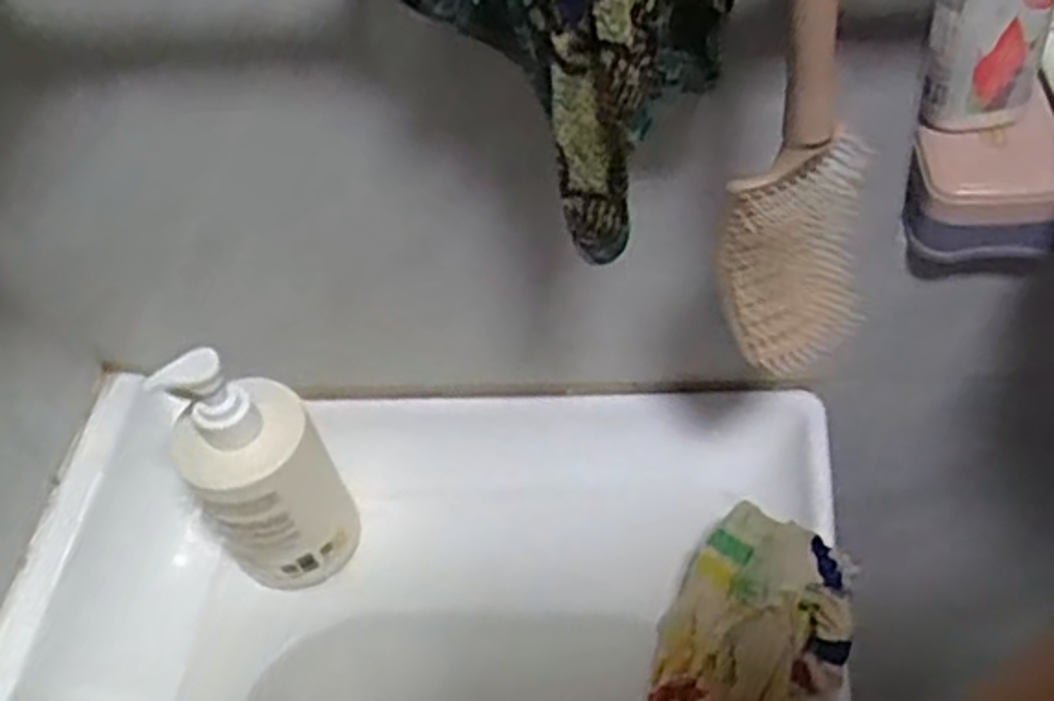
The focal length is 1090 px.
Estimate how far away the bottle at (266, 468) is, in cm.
62.7
